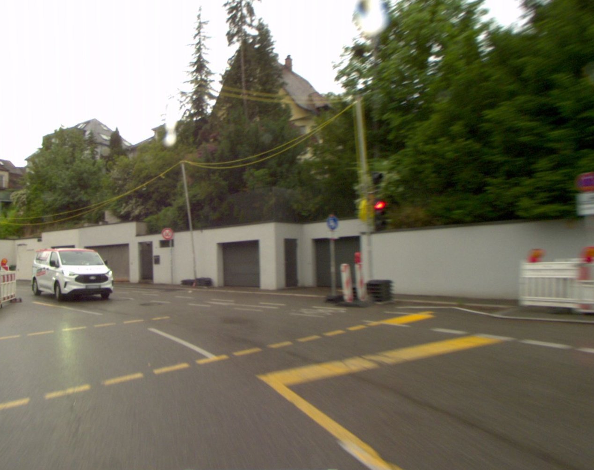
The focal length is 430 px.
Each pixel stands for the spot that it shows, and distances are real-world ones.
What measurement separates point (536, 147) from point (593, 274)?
4.17m

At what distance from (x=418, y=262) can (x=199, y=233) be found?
10.3 m

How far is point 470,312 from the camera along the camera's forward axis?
12.0 meters

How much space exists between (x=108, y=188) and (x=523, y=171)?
25.6 meters

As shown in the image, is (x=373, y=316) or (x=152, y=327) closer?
(x=152, y=327)

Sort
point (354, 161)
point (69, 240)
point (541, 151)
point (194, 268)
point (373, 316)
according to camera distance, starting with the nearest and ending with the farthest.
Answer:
point (373, 316), point (541, 151), point (354, 161), point (194, 268), point (69, 240)

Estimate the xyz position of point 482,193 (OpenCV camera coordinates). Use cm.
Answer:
(487, -112, 1377)

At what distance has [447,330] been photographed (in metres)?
9.26

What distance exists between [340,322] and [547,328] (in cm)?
365

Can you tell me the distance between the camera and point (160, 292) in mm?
17688

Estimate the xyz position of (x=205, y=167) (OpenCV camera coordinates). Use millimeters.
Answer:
(-4622, -3284, 20421)

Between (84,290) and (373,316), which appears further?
(84,290)

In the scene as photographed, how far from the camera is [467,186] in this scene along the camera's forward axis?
13510 mm

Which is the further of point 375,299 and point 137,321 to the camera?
point 375,299

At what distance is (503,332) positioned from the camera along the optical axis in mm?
8922

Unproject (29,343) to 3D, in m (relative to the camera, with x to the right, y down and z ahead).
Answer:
(-5.16, 2.10, 7.14)

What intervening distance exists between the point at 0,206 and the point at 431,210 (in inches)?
2248

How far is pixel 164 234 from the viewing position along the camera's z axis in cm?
2085

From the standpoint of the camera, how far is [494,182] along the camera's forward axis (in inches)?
528

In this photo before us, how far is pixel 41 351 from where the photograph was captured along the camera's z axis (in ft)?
21.7

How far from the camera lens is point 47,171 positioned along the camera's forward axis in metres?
38.0

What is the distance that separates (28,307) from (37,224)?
30926mm

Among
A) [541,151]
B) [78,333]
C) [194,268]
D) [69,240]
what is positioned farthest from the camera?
[69,240]
